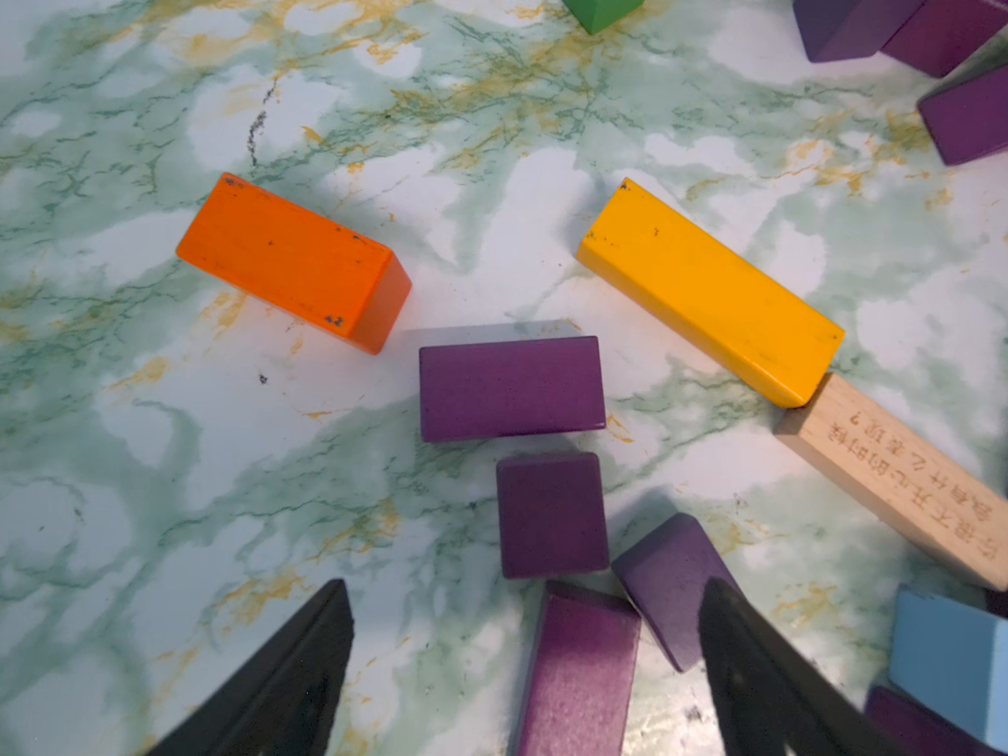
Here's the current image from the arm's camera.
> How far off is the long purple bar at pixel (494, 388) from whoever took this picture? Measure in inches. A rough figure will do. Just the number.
5
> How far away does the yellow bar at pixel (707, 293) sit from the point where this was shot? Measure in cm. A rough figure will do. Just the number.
15
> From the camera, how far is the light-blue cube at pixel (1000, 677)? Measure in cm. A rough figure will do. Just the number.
11
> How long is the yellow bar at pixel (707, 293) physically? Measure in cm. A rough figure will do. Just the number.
9
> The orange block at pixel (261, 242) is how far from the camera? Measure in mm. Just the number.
129
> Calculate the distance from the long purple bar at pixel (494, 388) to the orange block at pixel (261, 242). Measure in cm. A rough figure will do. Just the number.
8
